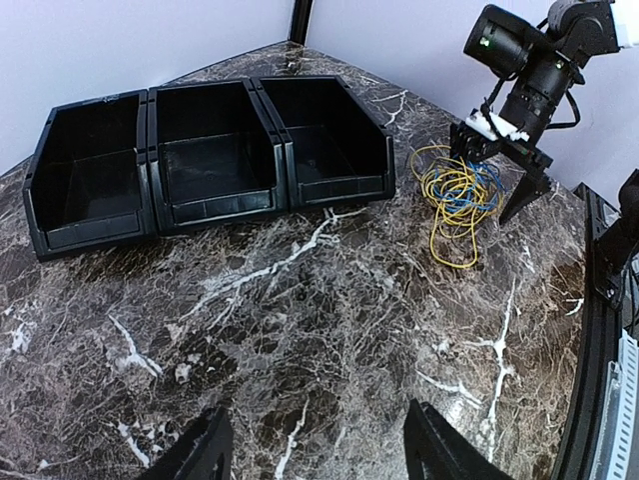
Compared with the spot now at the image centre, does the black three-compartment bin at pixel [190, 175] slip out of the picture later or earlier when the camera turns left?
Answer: later
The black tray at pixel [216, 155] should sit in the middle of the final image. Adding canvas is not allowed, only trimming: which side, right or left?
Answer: right
